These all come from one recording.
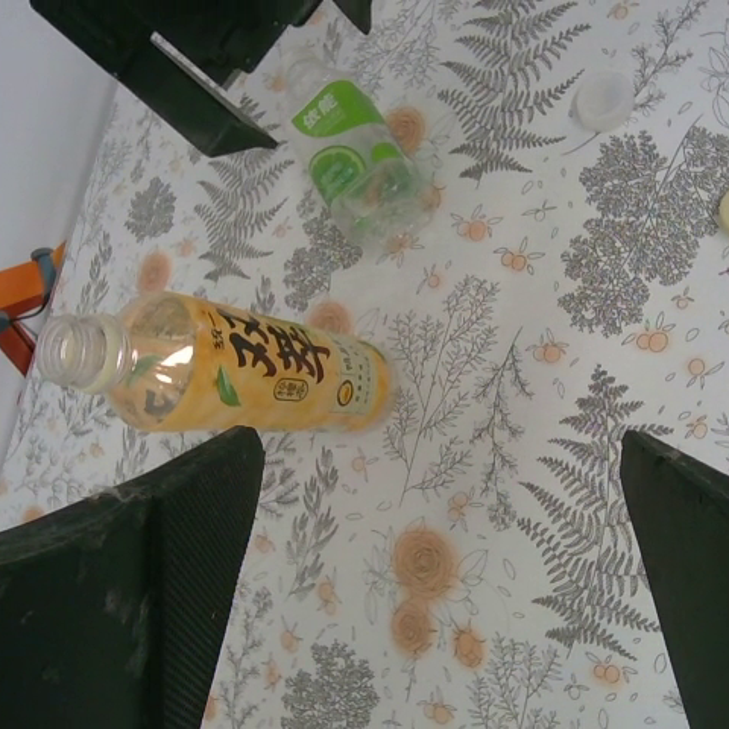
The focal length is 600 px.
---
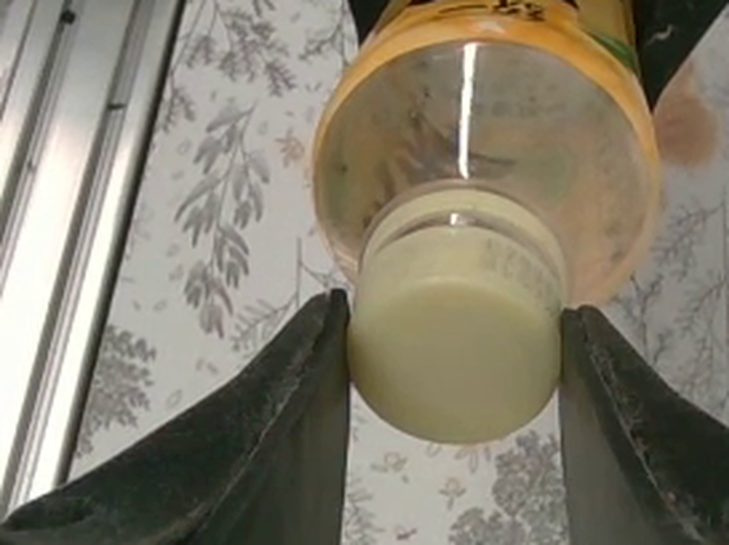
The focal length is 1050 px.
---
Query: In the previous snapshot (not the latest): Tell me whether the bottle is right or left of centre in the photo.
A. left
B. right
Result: A
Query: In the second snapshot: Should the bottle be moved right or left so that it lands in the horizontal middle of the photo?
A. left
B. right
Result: A
